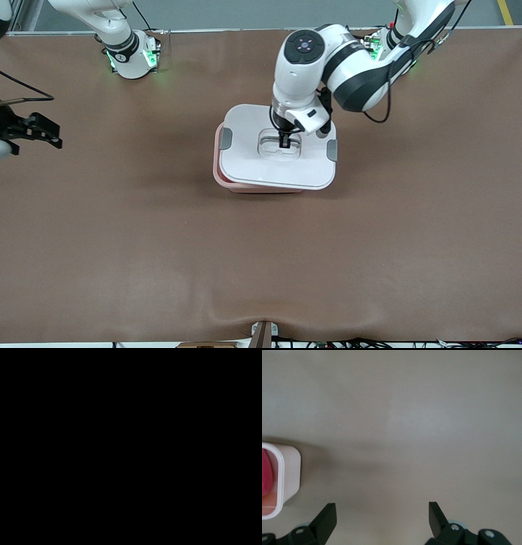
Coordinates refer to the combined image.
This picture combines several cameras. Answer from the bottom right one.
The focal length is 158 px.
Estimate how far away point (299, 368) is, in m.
0.55
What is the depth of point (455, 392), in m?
0.55
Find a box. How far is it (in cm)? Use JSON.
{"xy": [287, 472], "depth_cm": 48.4}
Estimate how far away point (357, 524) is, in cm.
62.4
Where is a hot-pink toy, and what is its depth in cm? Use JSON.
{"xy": [265, 472], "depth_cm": 52.2}
